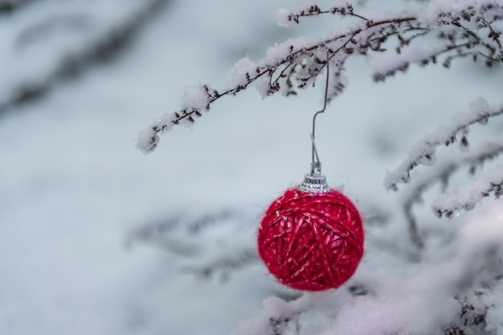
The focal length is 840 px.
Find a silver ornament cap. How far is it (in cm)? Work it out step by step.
Location: (315, 180)
Opposite edges: (312, 192), (318, 162)
Apparent size = √((318 − 312)² + (192 − 162)²) = 31 px
Real size ≈ 1.2 cm
Distance = focal length × real size ÷ apparent size = 840 × 1.2 ÷ 31 = 32.5 cm
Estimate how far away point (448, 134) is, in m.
0.330
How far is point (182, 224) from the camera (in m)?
0.458
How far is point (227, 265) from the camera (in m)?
0.440
